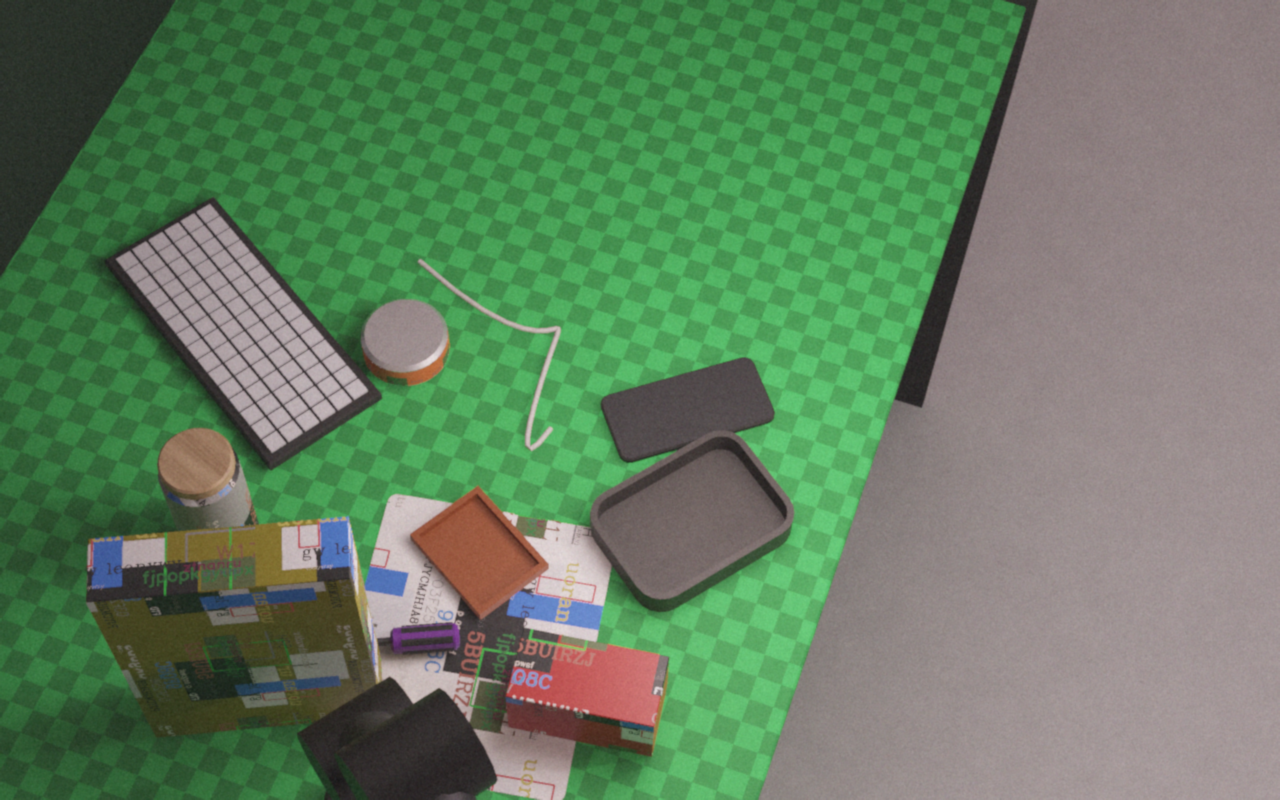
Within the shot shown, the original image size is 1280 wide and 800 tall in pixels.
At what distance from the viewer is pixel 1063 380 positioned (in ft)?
9.846

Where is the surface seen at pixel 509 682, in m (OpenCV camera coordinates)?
(-0.113, 0.244, 1.713)

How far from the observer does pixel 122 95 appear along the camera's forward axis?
212.5 centimetres

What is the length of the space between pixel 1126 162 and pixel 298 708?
195.1 cm

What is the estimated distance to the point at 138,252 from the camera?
200.1 cm

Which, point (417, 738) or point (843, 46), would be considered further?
point (843, 46)

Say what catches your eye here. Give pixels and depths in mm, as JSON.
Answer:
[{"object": "tray", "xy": [691, 520], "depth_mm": 1874}, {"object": "box", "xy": [587, 691], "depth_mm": 1710}]

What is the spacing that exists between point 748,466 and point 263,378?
0.479 m

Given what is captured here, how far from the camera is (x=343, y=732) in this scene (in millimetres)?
1543

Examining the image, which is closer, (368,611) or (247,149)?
(368,611)

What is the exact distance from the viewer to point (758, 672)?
1801mm

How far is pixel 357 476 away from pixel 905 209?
636 millimetres

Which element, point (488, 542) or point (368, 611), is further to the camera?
point (488, 542)

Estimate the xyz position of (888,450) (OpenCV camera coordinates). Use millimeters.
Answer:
(368, 75, 2933)

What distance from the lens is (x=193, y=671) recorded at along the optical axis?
1642 millimetres

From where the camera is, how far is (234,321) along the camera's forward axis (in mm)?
1961

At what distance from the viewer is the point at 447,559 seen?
1.848 m

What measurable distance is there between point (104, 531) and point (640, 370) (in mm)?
536
